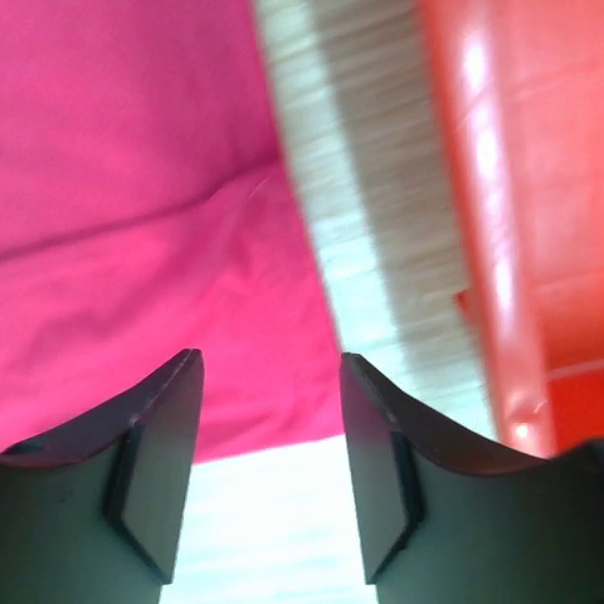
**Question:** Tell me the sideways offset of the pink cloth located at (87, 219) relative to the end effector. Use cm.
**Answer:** Left: 7.1 cm.

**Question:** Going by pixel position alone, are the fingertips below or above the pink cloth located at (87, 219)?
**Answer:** Below.

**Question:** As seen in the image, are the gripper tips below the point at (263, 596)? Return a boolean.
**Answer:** False.

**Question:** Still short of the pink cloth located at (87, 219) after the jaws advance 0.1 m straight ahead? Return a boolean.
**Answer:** False

